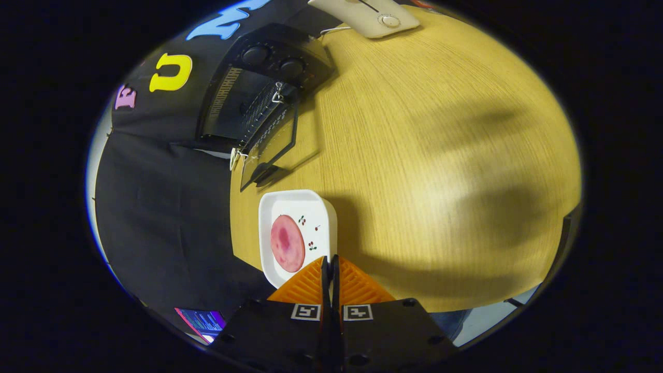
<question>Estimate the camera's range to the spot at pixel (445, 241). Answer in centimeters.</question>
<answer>Approximately 10.2 cm.</answer>
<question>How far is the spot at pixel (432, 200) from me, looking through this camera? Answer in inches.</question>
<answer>Approximately 4.5 in.</answer>
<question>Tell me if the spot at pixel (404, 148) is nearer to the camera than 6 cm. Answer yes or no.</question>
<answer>No.</answer>
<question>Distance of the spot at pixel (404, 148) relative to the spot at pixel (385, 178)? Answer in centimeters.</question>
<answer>Approximately 3.6 cm.</answer>
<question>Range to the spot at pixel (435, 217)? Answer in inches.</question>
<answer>Approximately 4.4 in.</answer>
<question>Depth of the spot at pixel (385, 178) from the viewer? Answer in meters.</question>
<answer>Approximately 0.146 m.</answer>
